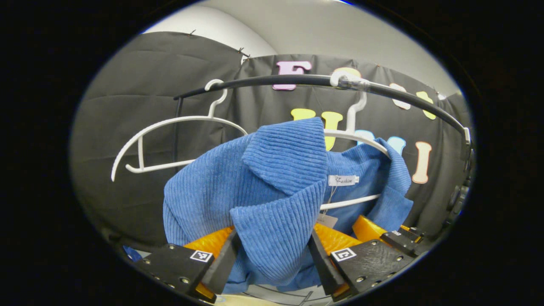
The distance between the lens and the spot at (235, 152) is 10.6 centimeters.
The depth of the spot at (321, 110) is 79.5 centimeters.
The estimated depth of the spot at (285, 251) from the camera is 7.9 centimeters.
The direct distance between the spot at (285, 251) and the spot at (235, 152) works out to 9.9 centimeters.
A string stretched from the spot at (301, 121) to the spot at (250, 192) would measure 8.0 centimeters.
